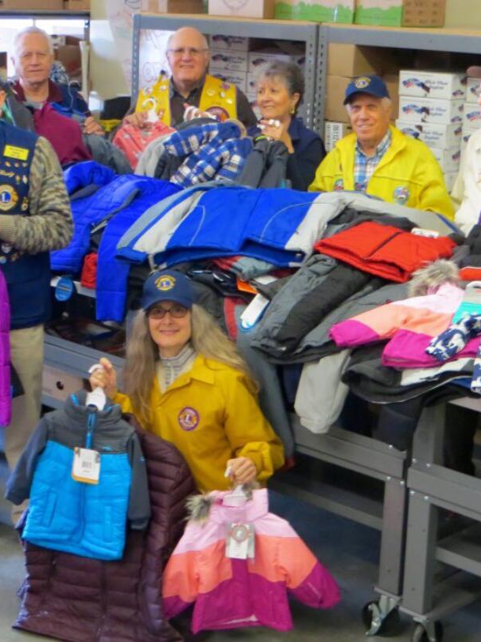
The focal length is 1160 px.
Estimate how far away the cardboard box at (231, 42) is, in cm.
609.2
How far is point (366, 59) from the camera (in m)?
5.37
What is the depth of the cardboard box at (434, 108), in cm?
505.9
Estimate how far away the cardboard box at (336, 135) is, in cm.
548.0
